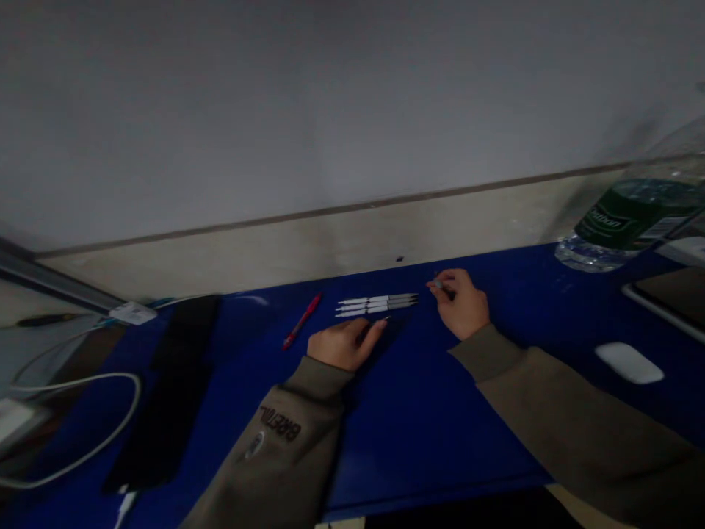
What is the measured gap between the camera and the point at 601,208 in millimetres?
337

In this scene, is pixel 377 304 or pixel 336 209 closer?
pixel 336 209

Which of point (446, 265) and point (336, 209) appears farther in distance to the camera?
point (446, 265)

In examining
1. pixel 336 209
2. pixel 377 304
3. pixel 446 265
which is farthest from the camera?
pixel 446 265

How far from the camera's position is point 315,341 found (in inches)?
12.73

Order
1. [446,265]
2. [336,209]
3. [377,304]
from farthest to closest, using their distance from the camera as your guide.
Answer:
[446,265] → [377,304] → [336,209]

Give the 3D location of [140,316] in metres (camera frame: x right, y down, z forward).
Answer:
(-0.401, 0.132, 0.485)

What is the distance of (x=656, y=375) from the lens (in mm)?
254

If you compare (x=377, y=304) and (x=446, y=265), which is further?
(x=446, y=265)

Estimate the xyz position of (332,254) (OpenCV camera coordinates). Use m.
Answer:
(-0.036, -0.025, 0.462)

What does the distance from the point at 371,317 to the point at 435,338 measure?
0.361 feet

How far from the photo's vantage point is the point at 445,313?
32.8 centimetres

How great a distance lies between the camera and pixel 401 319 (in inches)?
15.41

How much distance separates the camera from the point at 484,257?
496 mm

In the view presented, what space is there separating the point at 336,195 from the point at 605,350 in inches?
18.19

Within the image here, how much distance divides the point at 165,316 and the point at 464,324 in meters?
0.55

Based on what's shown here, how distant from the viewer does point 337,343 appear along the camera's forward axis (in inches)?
11.80

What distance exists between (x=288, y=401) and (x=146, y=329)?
383mm

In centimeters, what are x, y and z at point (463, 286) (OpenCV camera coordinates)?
(15.8, 4.1, 32.6)

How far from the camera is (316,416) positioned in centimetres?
26.4

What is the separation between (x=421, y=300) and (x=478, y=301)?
11.0cm

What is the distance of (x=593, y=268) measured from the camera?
41.1 centimetres

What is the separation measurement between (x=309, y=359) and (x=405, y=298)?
19.5 cm
